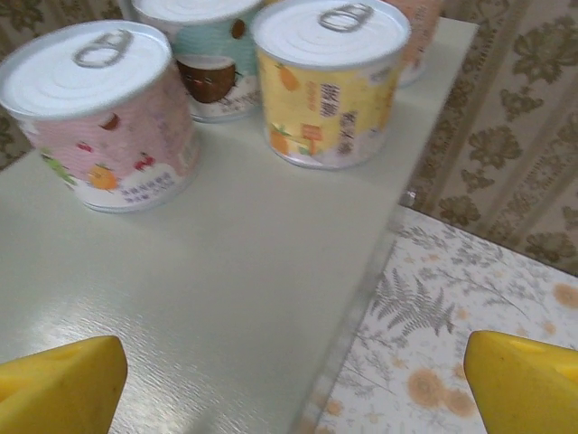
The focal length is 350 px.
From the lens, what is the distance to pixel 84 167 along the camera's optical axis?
0.159 m

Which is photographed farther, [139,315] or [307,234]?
[307,234]

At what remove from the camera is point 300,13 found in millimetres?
181

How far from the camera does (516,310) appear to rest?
50.5cm

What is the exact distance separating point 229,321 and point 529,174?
0.499m

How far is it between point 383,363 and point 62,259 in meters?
0.416

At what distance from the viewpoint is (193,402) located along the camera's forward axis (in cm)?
12.7

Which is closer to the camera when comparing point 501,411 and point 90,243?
point 501,411

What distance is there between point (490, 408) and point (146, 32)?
202 millimetres

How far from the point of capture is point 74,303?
152 mm

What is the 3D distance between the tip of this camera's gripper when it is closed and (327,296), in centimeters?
5.9

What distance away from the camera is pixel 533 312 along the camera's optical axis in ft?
1.647

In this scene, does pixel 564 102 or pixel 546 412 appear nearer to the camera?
pixel 546 412

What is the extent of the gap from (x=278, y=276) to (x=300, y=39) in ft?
0.362

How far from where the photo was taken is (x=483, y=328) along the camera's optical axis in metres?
0.489

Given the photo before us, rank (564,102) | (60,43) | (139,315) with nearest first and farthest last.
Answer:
(139,315) → (60,43) → (564,102)

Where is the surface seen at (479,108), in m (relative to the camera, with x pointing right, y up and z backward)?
(0.246, 0.141, -0.459)

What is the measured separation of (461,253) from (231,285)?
1.665 feet

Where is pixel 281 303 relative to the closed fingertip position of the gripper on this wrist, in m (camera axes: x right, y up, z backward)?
(-0.006, -0.001, -0.056)

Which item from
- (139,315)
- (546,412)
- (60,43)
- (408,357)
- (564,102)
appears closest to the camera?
(546,412)

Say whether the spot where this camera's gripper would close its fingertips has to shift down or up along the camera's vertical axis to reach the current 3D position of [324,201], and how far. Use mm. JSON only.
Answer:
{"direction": "up", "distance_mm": 44}

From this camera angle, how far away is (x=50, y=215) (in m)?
0.182

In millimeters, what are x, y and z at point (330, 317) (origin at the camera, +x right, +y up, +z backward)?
(16, -41, -144)

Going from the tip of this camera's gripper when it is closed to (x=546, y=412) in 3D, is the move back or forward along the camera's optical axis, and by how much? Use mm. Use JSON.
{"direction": "back", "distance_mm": 27}

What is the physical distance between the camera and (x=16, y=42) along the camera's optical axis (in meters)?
0.517

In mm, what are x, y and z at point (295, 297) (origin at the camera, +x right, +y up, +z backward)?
(2, -35, -150)

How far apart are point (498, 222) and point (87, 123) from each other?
59.4 cm
